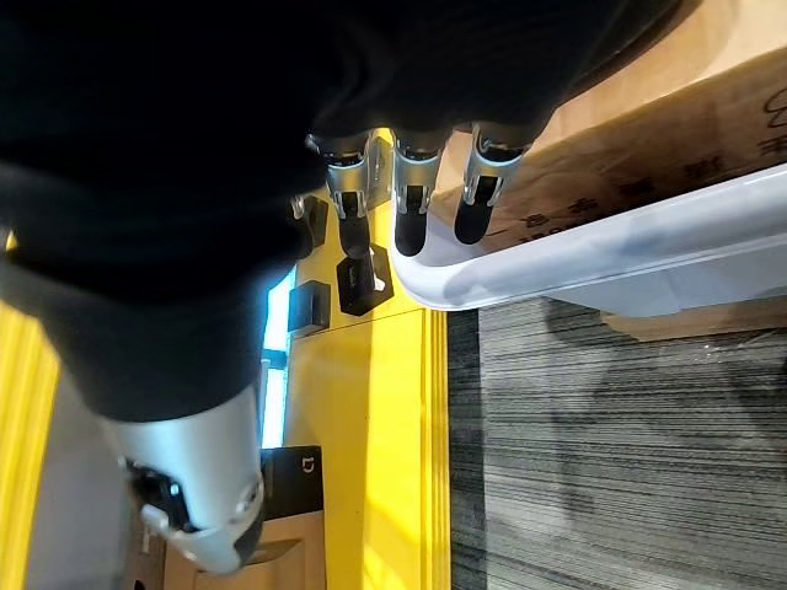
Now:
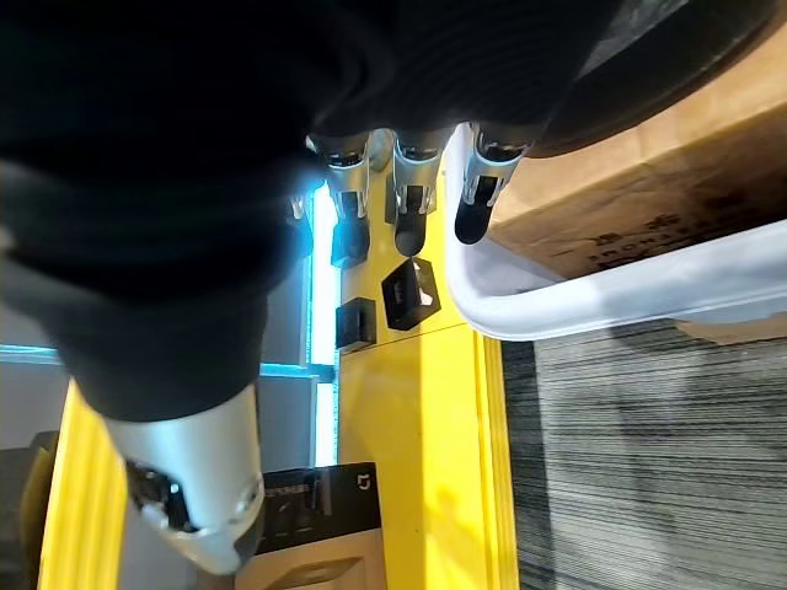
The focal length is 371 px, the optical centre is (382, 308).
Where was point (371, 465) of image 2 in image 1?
[317, 448]
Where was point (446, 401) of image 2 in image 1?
[393, 385]
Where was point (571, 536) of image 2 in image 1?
[502, 517]
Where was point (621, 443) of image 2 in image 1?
[550, 429]
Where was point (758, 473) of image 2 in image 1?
[667, 459]
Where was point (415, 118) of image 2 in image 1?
on the gripper
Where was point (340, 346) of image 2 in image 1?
[292, 329]
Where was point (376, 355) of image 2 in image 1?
[328, 340]
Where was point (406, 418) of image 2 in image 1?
[353, 402]
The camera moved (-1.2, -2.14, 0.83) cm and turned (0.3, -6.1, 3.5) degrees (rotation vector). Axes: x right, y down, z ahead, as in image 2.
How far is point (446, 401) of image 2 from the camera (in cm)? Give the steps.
Same point in image 1: (393, 385)
Lens distortion: small
Without the rotation = (393, 385) rotated by (-0.3, 6.1, -3.5) degrees = (438, 386)
Disparity in y = 386 - 401 = -15 px
Pixels from centre = 386 - 308 = 78 px
Depth = (focal length × move down - pixels from centre × move ahead) / disparity = (371 × (-2.14) - 78 × 0.83) / (-15) = (-793.94 - 64.74) / (-15) = -858.68 / (-15) = 57.2 cm
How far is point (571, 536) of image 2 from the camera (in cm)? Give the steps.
Same point in image 1: (502, 517)
Lens distortion: small
Without the rotation = (502, 517) rotated by (-0.3, 6.1, -3.5) degrees = (561, 519)
Disparity in y = 519 - 536 = -17 px
Pixels from centre = 519 - 308 = 211 px
Depth = (focal length × move down - pixels from centre × move ahead) / disparity = (371 × (-2.14) - 211 × 0.83) / (-17) = (-793.94 - 175.13) / (-17) = -969.07 / (-17) = 57.0 cm
